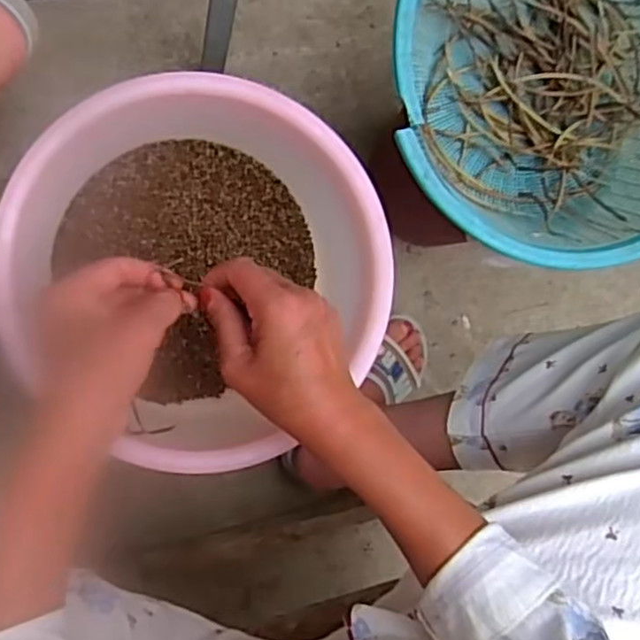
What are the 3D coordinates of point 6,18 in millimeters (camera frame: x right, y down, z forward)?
(-255, -245, 550)

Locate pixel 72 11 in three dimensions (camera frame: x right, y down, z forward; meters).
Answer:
(-0.290, -0.359, 0.794)

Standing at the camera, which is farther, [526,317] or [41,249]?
[526,317]

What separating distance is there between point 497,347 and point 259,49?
457 mm

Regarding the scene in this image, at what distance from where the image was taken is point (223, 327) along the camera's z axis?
43.7 cm

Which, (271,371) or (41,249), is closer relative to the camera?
(271,371)

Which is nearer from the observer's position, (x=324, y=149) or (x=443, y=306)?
(x=324, y=149)

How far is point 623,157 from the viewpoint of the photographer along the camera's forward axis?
0.67 metres

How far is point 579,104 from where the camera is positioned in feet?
2.17

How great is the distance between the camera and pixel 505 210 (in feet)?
2.17

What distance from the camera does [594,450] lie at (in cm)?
53.4

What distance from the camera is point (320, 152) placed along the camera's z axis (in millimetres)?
517

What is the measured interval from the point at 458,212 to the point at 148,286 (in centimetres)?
26.1

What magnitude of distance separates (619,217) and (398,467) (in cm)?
35.0

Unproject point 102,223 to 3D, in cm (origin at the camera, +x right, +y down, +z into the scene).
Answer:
(-17.2, -7.6, 53.6)

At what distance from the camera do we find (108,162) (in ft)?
1.76

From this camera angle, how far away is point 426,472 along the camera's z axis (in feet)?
1.39

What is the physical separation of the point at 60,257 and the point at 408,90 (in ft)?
0.97

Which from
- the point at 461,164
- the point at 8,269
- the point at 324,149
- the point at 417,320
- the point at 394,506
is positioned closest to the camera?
the point at 394,506

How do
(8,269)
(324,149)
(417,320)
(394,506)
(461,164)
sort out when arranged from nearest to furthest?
(394,506) → (8,269) → (324,149) → (461,164) → (417,320)

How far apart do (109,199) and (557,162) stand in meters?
0.41

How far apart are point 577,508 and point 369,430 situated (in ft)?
0.63

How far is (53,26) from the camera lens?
786 millimetres
